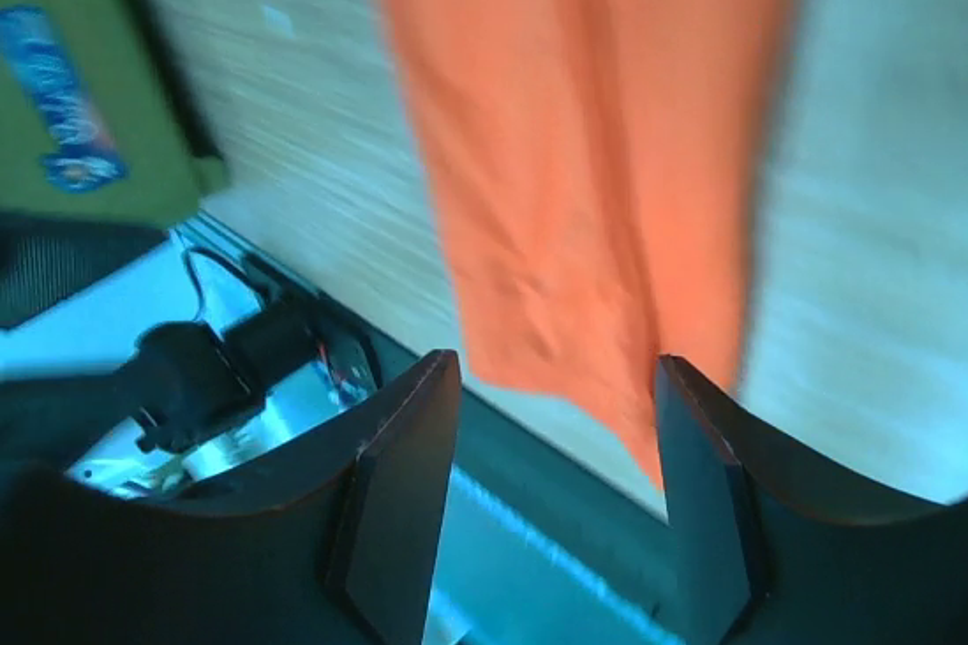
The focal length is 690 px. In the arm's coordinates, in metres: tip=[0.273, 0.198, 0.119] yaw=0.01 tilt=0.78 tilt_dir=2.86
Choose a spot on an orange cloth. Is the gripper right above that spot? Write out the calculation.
Orange cloth: pixel (589, 6)
Where the gripper would land: (800, 179)
Offset right in the picture ~ -0.086 m
Offset up in the picture ~ 0.034 m
Picture right, in the arm's axes = (cos(yaw), sin(yaw)) = (cos(0.01), sin(0.01)) = (1.000, 0.010)
Picture up, in the arm's axes = (-sin(yaw), cos(yaw)) = (-0.010, 1.000)
Move = offset right * picture right + offset up * picture up = -0.086 * (1.000, 0.010) + 0.034 * (-0.010, 1.000) = (-0.086, 0.033) m
Goal = tip + move = (0.273, 0.198) + (-0.086, 0.033) = (0.187, 0.231) m
Length of the move = sqrt((-0.086)**2 + 0.033**2) = 0.092 m
Lined up (within 0.02 m)? 0.092 >= 0.02, so no
